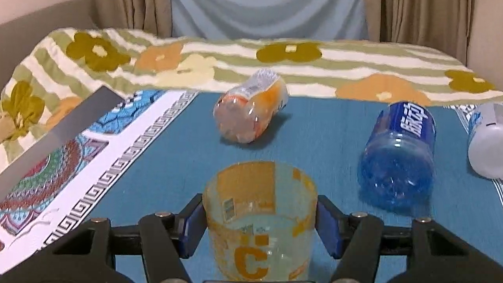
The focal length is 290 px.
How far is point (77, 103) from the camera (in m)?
0.92
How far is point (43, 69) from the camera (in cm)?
94.9
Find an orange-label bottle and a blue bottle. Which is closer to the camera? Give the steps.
Orange-label bottle: pixel (251, 116), depth ≈ 30.1 cm
Blue bottle: pixel (400, 156), depth ≈ 20.1 cm
Depths: 20.1 < 30.1
Closer to the camera: blue bottle
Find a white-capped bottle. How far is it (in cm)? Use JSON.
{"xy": [493, 138], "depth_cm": 21.3}
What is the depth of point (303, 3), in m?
1.49
